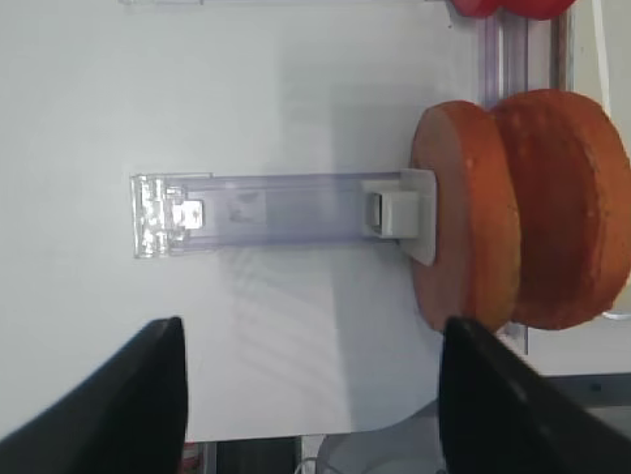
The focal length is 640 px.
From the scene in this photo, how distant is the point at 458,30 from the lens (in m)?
0.303

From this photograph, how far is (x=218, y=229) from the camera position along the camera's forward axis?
1.001 feet

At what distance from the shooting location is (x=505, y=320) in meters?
0.231

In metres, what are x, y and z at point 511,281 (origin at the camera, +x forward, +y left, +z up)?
(0.219, -0.067, -0.015)

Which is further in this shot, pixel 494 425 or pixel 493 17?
pixel 493 17

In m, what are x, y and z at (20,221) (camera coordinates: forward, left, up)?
(0.296, 0.136, 0.007)

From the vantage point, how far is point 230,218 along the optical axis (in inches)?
12.01

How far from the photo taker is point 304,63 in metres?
0.297

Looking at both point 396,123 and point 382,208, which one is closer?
point 382,208

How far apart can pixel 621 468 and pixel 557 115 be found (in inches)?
7.25

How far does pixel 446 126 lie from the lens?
0.237 m

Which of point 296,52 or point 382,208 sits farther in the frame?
point 296,52

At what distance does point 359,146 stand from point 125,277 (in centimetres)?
12.7

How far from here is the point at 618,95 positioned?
314 mm

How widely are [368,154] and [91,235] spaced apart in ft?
0.447

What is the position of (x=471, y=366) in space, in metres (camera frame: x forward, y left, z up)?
(0.101, -0.024, -0.020)

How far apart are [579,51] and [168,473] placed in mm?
282

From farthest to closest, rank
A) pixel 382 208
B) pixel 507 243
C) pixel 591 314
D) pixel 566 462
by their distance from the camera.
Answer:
1. pixel 382 208
2. pixel 591 314
3. pixel 507 243
4. pixel 566 462

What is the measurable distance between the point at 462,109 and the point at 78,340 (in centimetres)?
20.5

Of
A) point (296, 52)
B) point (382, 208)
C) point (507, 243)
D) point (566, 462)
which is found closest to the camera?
point (566, 462)

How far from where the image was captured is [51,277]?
0.988 ft

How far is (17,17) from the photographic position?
28.2cm

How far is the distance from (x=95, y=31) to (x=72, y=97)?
32 millimetres
